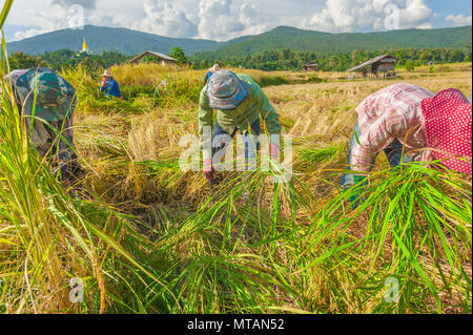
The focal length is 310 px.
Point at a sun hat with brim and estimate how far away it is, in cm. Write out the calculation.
Position in the image: (226, 90)
Endpoints: (207, 88), (248, 92)
Apparent span = √((248 - 207)² + (92 - 88)²) = 41 px
Physical span ≈ 31.6 cm
Depth = focal length × physical span / apparent span = 310 × 31.6 / 41 = 238.9 cm
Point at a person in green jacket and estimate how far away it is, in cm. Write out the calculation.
Position in the image: (234, 117)
Endpoints: (211, 182), (240, 74)
Apparent span = √((240 - 211)² + (182 - 74)²) = 112 px
Physical span ≈ 96.0 cm
Depth = focal length × physical span / apparent span = 310 × 96.0 / 112 = 265.7 cm
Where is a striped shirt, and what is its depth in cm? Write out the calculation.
Position in the image: (390, 124)
Endpoints: (351, 168), (424, 88)
Apparent span = √((424 - 351)² + (168 - 88)²) = 108 px
Physical span ≈ 64.1 cm
Depth = focal length × physical span / apparent span = 310 × 64.1 / 108 = 184.0 cm
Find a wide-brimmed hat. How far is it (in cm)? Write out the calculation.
Position in the image: (449, 128)
Endpoints: (443, 90), (458, 171)
Apparent span = √((458 - 443)² + (171 - 90)²) = 82 px
Physical span ≈ 37.6 cm
Depth = focal length × physical span / apparent span = 310 × 37.6 / 82 = 142.1 cm
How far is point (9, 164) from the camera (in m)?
1.224
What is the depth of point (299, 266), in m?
1.569
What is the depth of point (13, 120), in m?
1.200
